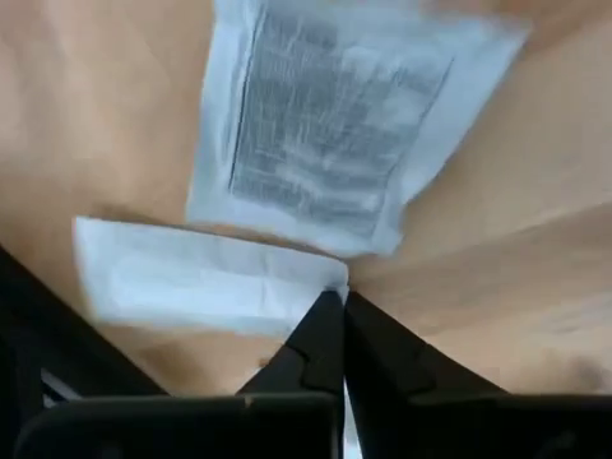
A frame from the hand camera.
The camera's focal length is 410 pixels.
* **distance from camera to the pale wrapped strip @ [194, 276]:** 11.4 cm
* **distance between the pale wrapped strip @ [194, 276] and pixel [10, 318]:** 5.5 cm
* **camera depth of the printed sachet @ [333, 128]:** 8.0 cm
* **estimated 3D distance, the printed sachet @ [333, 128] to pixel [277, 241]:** 3.5 cm
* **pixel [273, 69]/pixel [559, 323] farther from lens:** Pixel [559, 323]
